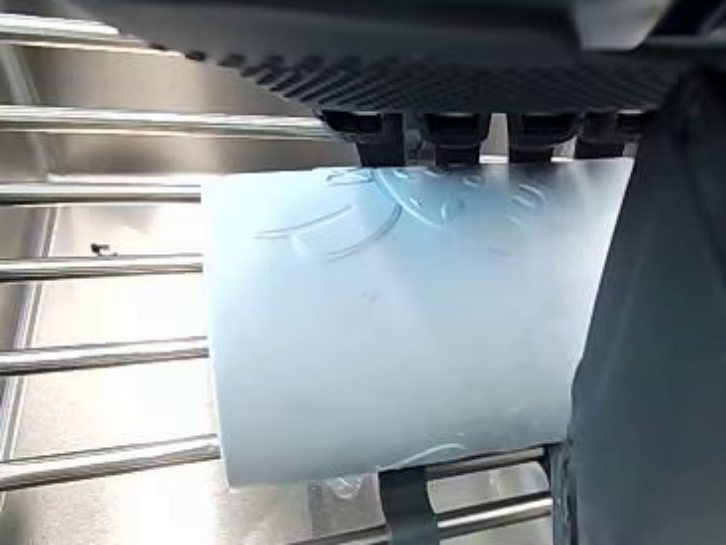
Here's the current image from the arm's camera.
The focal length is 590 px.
The surface at 601,345 lies at roughly 0.064 m from the camera.
The camera depth at the surface at 382,247 is 0.094 m.
Taking depth into account, the surface at 331,432 and the surface at 601,345 are 0.045 m apart.
In the comparison between the surface at 542,339 and the surface at 713,540, the closer to the camera is the surface at 713,540.
The real-world distance between the surface at 542,339 and the surface at 713,540 is approximately 0.037 m.
The estimated depth of the surface at 331,432 from the camera is 0.092 m.
